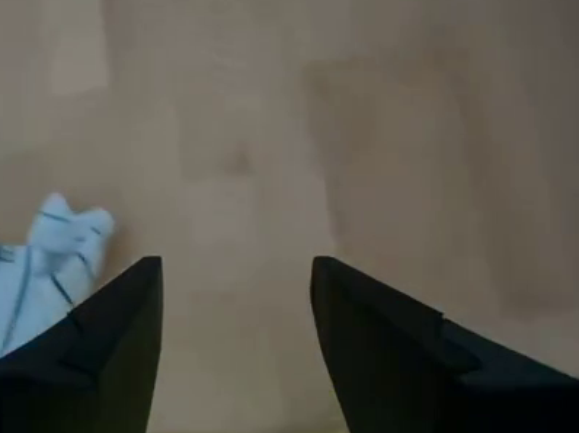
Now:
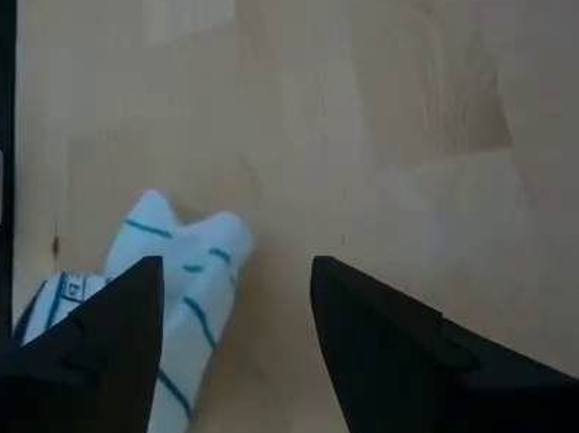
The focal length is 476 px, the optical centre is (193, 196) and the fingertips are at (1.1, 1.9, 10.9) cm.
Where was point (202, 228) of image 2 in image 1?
[86, 217]
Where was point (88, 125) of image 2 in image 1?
[9, 148]
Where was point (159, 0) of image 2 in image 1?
[58, 66]
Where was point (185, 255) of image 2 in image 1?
[76, 232]
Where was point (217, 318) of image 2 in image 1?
[94, 265]
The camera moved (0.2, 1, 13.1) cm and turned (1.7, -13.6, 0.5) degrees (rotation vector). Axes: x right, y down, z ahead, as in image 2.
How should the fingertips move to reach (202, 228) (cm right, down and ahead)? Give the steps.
In image 1: (86, 217)
Lens distortion: small
Without the rotation = (86, 217) rotated by (-1.7, 13.6, -0.5) degrees = (201, 231)
Shift in y = 231 − 228 = 3 px, too small to triangulate
Depth ≈ 15.1 cm
Right of the camera = (x − centre x) × depth ÷ focal length = (202 − 193) × 15.1 ÷ 476 = 0.3 cm
Down from the camera = (y − centre y) × depth ÷ focal length = (228 − 196) × 15.1 ÷ 476 = 1.0 cm
Offset = (right, down, depth) − fingertips = (0.3, 1.0, 15.1) − (1.1, 1.9, 10.9) = (-0.8, -0.9, 4.2) cm
If I closed now, would that point be between the fingertips? no
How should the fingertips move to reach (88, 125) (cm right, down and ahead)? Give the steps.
In image 1: (9, 148)
Lens distortion: small
Without the rotation = (9, 148) rotated by (-1.7, 13.6, -0.5) degrees = (130, 166)
Shift in x = 130 − 88 = 42 px
Pixels from centre = 130 − 193 = -63 px
Depth = (focal length × move right − pixels from centre × move ahead) ÷ shift = (476 × 0.2 − (-63) × 13.1) ÷ 42 = (95.2 − (-825.3)) ÷ 42 = 920.5 ÷ 42 = 21.9 cm
Right of the camera = (x − centre x) × depth ÷ focal length = (88 − 193) × 21.9 ÷ 476 = -4.8 cm
Down from the camera = (y − centre y) × depth ÷ focal length = (125 − 196) × 21.9 ÷ 476 = -3.3 cm
Offset = (right, down, depth) − fingertips = (-4.8, -3.3, 21.9) − (1.1, 1.9, 10.9) = (-5.9, -5.2, 11.0) cm
If I closed now, would that point be between the fingertips? no
